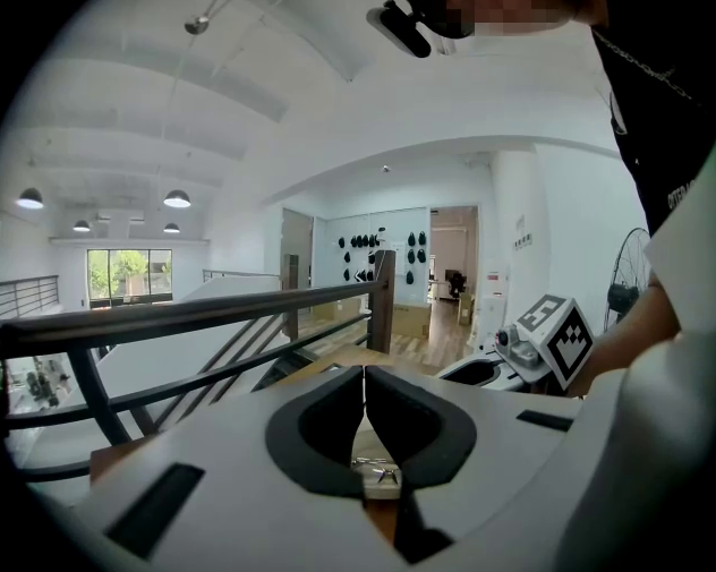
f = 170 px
the point at (412,179) vs the point at (211,208) farther: point at (211,208)
further back: the point at (437,315) or the point at (289,360): point at (437,315)
distance camera to the point at (342,210) (m): 3.80
measured depth of the point at (224,264) (m): 3.71
the point at (223,259) z-depth (m): 3.71
